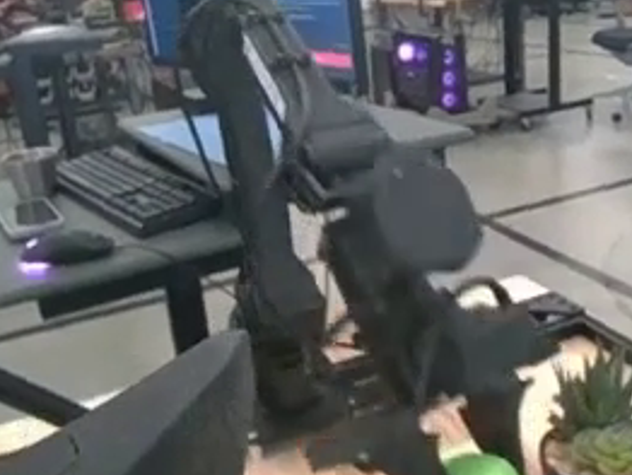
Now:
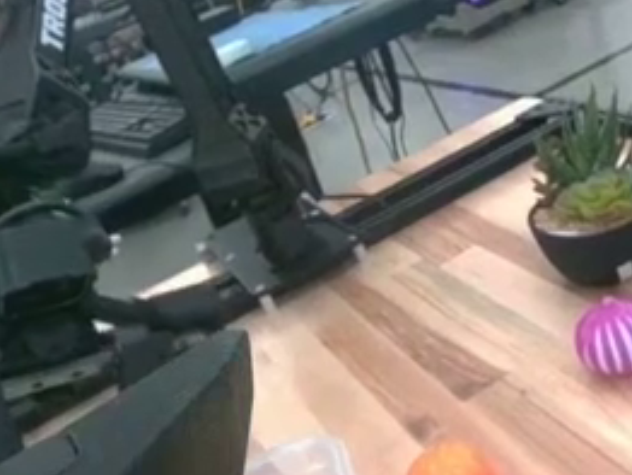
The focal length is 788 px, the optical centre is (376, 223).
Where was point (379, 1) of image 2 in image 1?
[398, 138]
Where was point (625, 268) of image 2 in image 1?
out of view
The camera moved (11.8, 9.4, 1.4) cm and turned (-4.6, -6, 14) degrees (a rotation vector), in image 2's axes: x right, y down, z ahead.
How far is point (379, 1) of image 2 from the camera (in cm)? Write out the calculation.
Same point in image 1: (398, 138)
Lens distortion: small
Corrected for the turn = (398, 138) rotated by (4.6, 6, -14) degrees = (452, 60)
Parallax in x = 452 - 379 = 73 px
Pixels from centre = 452 - 376 = 76 px
Depth = (focal length * move right - pixels from centre * move ahead) / parallax = (788 * 11.8 - 76 * 1.4) / 73 = (9298.4 - 106.4) / 73 = 9192 / 73 = 125.9 cm
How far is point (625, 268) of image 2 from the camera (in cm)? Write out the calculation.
Same point in image 1: out of view, so can't triangulate
Depth by eye: about 60.0 cm
